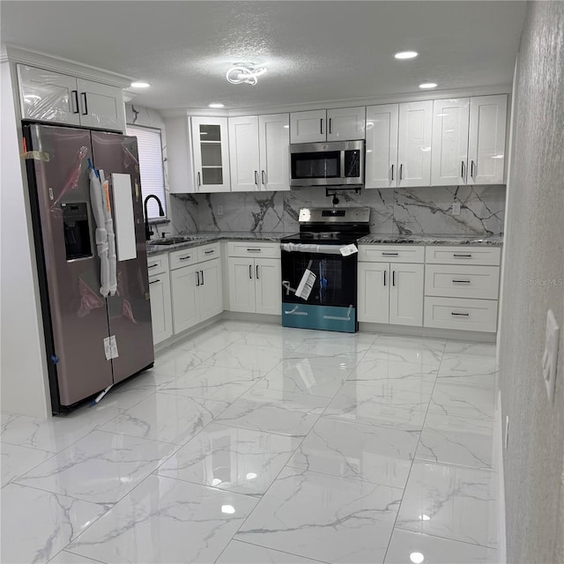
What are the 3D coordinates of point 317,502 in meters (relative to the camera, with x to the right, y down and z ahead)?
(0.16, 1.00, 2.25)

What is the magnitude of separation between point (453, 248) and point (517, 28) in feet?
6.65

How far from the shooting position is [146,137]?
5070 mm

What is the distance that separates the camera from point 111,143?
3.33 metres

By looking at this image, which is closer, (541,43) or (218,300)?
(541,43)

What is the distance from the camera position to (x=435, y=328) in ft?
15.1

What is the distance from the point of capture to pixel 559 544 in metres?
0.58

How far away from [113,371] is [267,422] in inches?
46.9

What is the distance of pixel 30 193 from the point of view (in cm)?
291

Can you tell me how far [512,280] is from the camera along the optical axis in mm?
2172

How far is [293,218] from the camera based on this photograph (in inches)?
218

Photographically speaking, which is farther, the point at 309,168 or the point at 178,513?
the point at 309,168

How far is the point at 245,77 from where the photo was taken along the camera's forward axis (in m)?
3.61

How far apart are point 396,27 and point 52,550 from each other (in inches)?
117

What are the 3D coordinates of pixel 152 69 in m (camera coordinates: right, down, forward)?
(-0.89, -1.47, 3.41)

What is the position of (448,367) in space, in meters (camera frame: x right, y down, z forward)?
(1.30, 0.67, 3.88)

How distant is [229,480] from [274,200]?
12.0ft

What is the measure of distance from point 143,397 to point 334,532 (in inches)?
73.5

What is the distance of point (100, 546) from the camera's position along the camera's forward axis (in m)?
2.00

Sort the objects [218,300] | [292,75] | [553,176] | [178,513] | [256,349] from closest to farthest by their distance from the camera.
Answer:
1. [553,176]
2. [178,513]
3. [292,75]
4. [256,349]
5. [218,300]

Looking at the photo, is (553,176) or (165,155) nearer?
(553,176)

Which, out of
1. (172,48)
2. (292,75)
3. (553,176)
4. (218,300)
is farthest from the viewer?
(218,300)

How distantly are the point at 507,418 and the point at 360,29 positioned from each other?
2.10 metres
